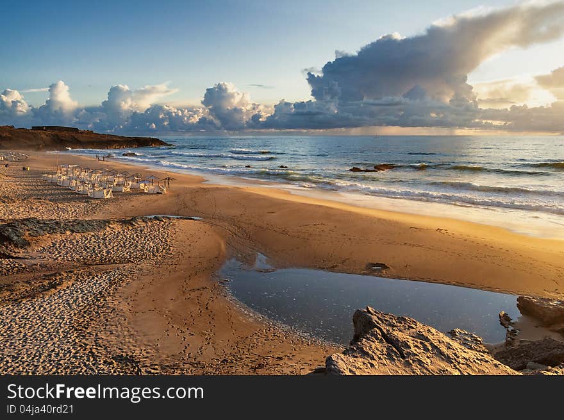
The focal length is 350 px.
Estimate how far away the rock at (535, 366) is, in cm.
527.3
